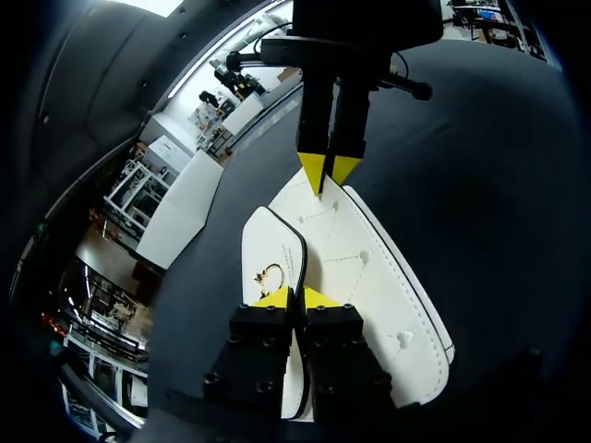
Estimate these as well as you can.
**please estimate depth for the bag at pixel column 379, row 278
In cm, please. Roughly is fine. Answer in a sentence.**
It's 9cm away.

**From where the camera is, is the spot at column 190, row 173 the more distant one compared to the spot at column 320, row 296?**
yes

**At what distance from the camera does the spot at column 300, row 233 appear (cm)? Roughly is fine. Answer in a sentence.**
I'd estimate 16cm.

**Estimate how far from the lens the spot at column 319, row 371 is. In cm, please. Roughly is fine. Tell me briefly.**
Approximately 5cm.

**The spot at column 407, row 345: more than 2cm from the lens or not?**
yes

